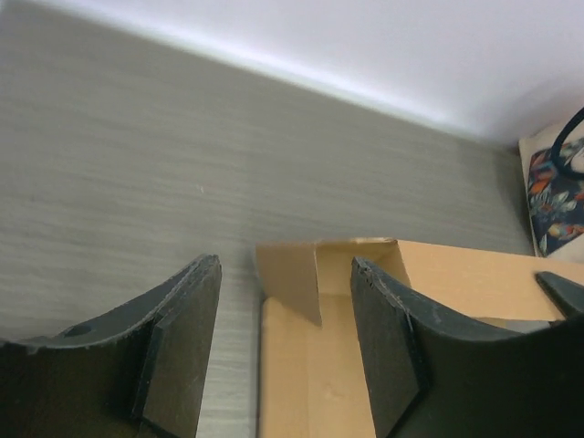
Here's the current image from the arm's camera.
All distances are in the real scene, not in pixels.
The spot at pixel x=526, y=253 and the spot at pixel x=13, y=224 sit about 731 mm from each other.
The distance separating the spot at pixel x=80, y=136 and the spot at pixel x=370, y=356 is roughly 428 mm.
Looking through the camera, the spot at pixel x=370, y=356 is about 114 mm away.
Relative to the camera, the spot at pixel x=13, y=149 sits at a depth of 381 mm.
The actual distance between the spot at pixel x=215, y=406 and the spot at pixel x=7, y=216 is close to 280 mm.
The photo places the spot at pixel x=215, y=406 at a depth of 351 mm.
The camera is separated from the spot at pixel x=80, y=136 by 413 mm.
